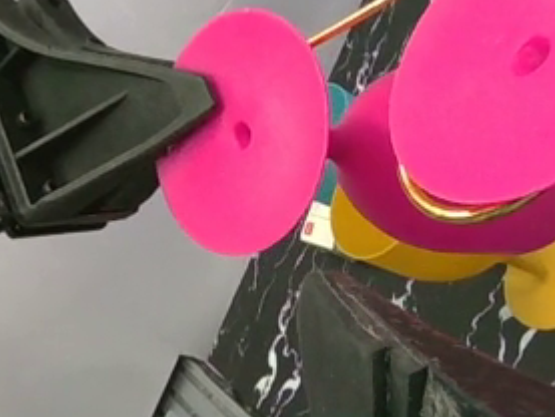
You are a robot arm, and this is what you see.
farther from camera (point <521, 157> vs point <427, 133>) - Point <427, 133>
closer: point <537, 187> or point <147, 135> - Point <537, 187>
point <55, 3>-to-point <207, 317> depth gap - 61 centimetres
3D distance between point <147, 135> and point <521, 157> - 13 centimetres
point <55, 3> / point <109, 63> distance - 7 centimetres
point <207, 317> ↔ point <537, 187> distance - 79 centimetres
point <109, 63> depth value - 27 centimetres
